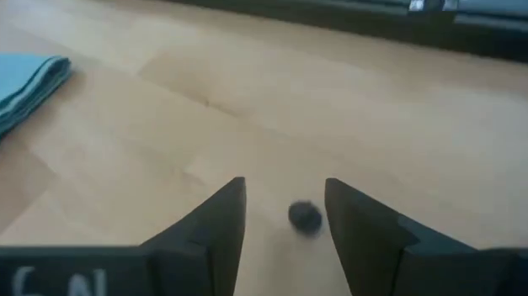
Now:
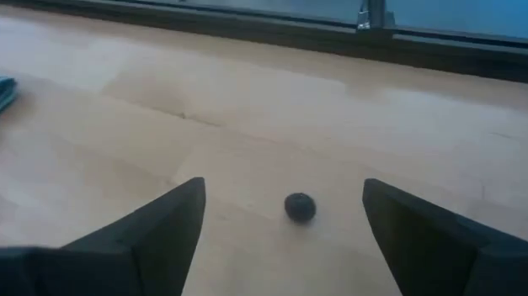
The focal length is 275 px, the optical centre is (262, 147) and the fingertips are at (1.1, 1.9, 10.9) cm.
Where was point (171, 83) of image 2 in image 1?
[202, 67]
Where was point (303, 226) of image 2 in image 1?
[308, 237]
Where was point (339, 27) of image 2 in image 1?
[389, 7]
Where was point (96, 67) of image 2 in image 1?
[138, 48]
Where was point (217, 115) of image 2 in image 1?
[240, 105]
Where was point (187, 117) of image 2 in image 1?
[211, 105]
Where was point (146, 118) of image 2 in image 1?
[174, 104]
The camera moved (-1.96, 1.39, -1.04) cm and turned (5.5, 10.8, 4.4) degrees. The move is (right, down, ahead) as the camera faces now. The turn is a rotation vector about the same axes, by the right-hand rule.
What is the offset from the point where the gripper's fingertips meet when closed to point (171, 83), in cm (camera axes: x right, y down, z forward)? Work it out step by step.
Match in image 1: (202, 67)
Lens distortion: small
Corrected for the turn = (202, 67) rotated by (-5.5, -10.8, -4.4) degrees = (141, 98)
Shift in x = 141 - 171 = -30 px
Pixels from centre = 141 - 262 = -121 px
Depth = (focal length × move right - pixels from centre × move ahead) / shift = (275 × (-1.96) - (-121) × (-1.04)) / (-30) = (-539 - 125.84) / (-30) = -664.84 / (-30) = 22.2 cm
Right of the camera = (x - centre x) × depth / focal length = (171 - 262) × 22.2 / 275 = -7.3 cm
Down from the camera = (y - centre y) × depth / focal length = (83 - 147) × 22.2 / 275 = -5.2 cm
From the fingertips = (right, down, depth) - fingertips = (-7.3, -5.2, 22.2) - (1.1, 1.9, 10.9) = (-8.4, -7.1, 11.3) cm
Would closing now pinch that exact spot? no
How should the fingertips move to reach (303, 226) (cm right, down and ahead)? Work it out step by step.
Match in image 1: (308, 237)
Lens distortion: small
Corrected for the turn = (308, 237) rotated by (-5.5, -10.8, -4.4) degrees = (264, 264)
Shift in x = 264 - 303 = -39 px
Pixels from centre = 264 - 262 = 2 px
Depth = (focal length × move right - pixels from centre × move ahead) / shift = (275 × (-1.96) - 2 × (-1.04)) / (-39) = (-539 - (-2.08)) / (-39) = -536.92 / (-39) = 13.8 cm
Right of the camera = (x - centre x) × depth / focal length = (303 - 262) × 13.8 / 275 = 2.1 cm
Down from the camera = (y - centre y) × depth / focal length = (226 - 147) × 13.8 / 275 = 4.0 cm
From the fingertips = (right, down, depth) - fingertips = (2.1, 4.0, 13.8) - (1.1, 1.9, 10.9) = (1.0, 2.1, 2.9) cm
Would closing now pinch that exact spot? no
